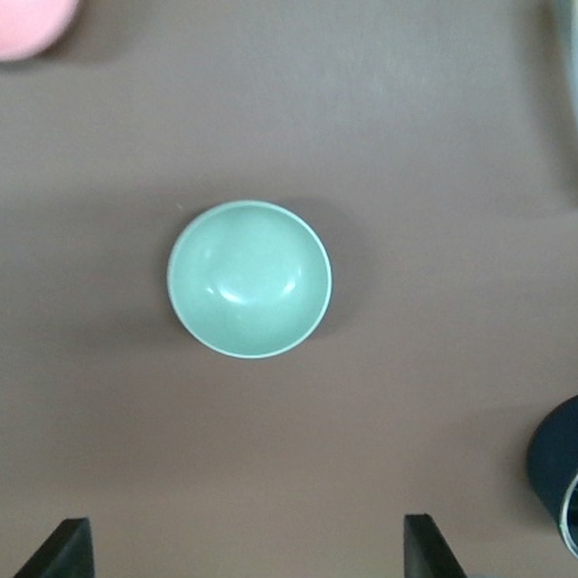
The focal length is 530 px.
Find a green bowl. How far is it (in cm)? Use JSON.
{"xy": [249, 280], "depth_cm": 48.4}
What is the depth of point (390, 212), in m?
0.471
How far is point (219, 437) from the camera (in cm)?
55.2
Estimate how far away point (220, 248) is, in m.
0.471
